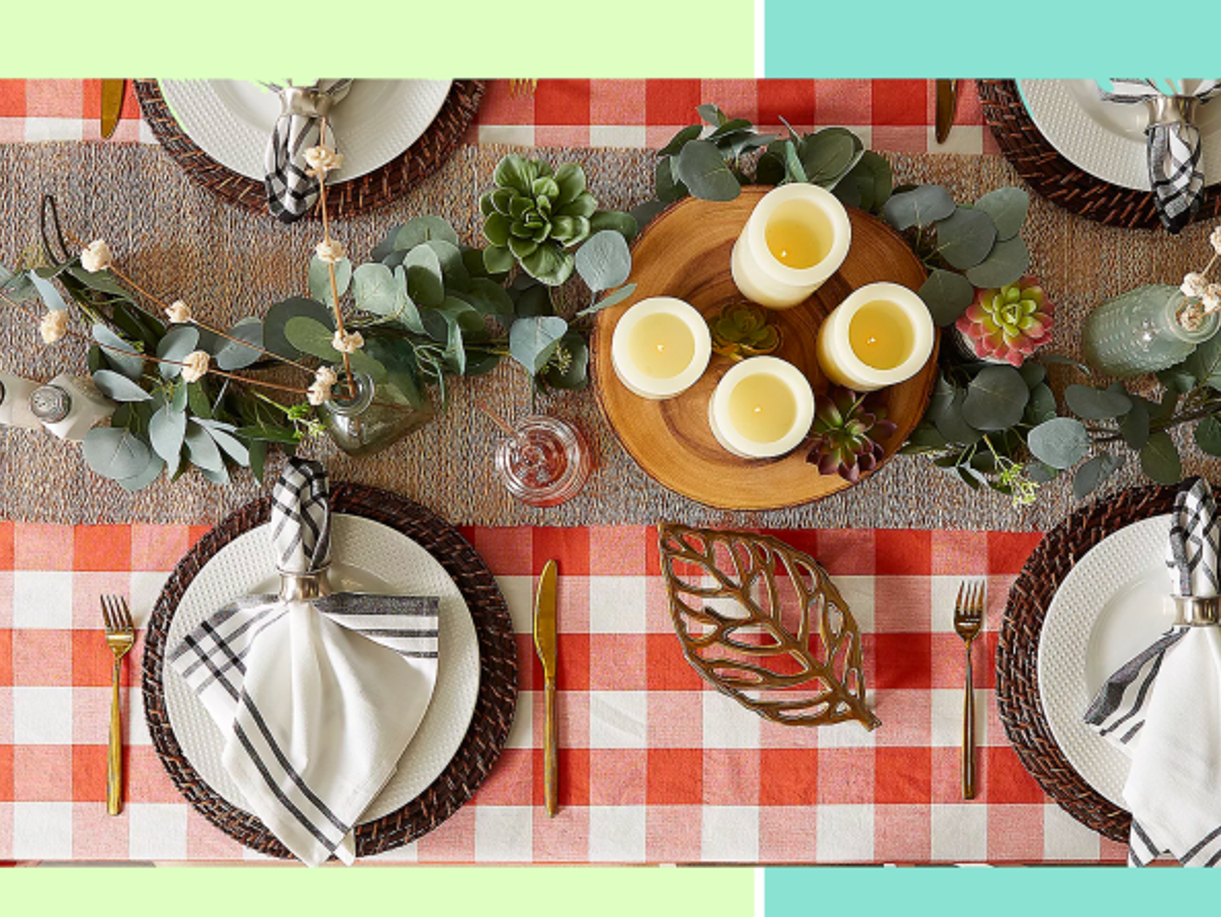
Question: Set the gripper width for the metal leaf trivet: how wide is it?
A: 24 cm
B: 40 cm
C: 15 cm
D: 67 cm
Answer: C: 15 cm

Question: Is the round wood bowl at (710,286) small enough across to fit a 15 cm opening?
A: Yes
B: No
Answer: B: No

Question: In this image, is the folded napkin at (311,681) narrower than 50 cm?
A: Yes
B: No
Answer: A: Yes

